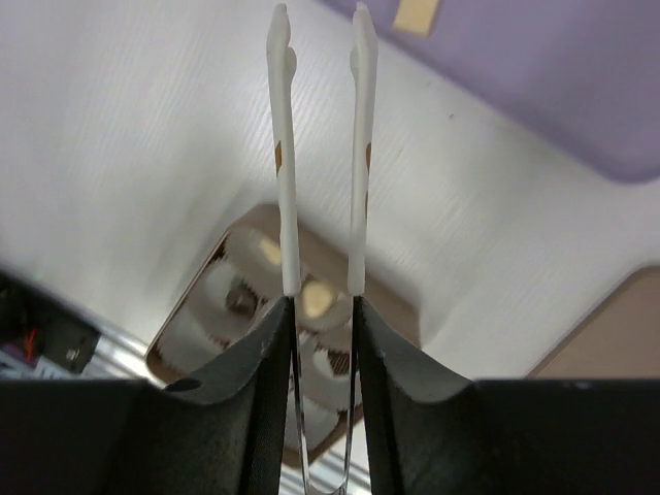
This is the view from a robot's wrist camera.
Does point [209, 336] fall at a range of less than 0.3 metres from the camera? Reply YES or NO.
NO.
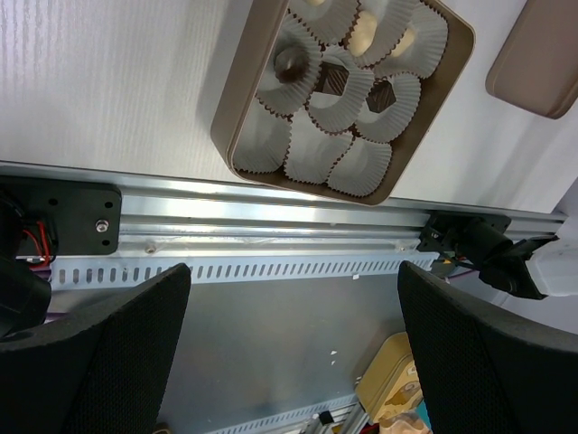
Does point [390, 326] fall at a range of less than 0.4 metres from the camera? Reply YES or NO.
NO.
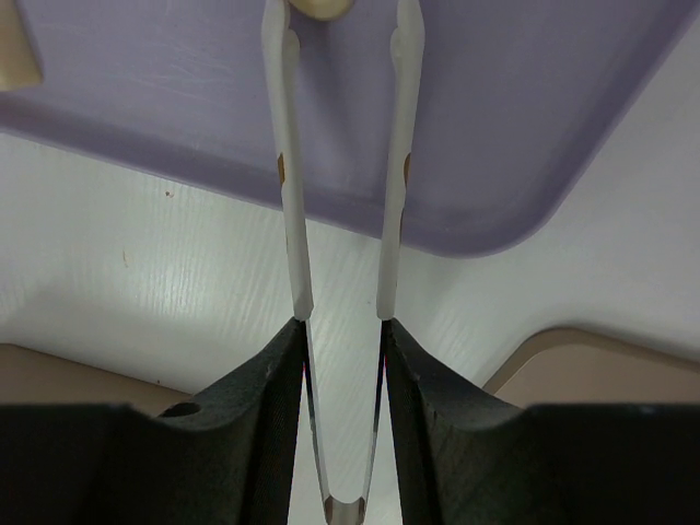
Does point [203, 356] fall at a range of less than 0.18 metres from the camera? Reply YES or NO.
NO.
